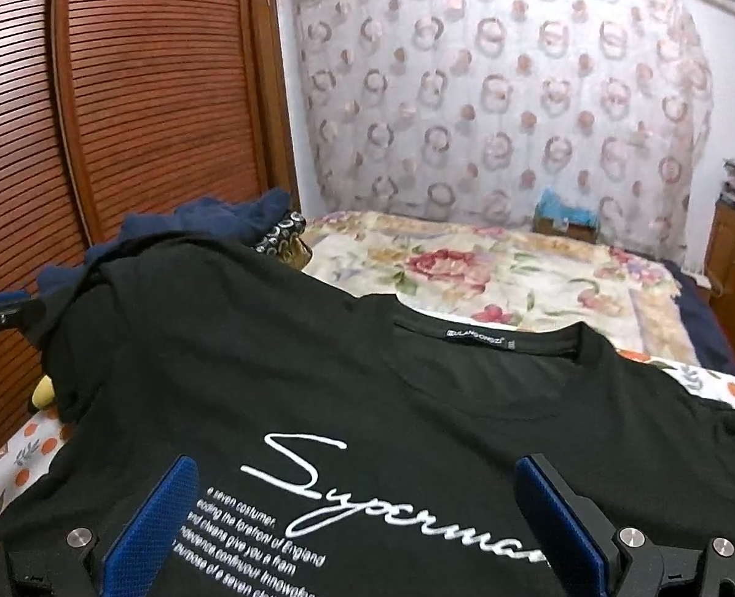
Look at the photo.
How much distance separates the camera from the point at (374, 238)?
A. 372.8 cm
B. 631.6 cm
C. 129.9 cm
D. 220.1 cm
C. 129.9 cm
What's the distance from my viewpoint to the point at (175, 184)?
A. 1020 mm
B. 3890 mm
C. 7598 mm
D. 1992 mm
A. 1020 mm
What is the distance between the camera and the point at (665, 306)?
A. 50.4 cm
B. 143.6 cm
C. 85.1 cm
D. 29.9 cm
C. 85.1 cm
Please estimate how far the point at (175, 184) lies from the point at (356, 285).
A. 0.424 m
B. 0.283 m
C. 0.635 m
C. 0.635 m
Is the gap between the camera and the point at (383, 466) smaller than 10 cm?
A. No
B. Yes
A. No
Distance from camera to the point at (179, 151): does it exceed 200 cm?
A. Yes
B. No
B. No
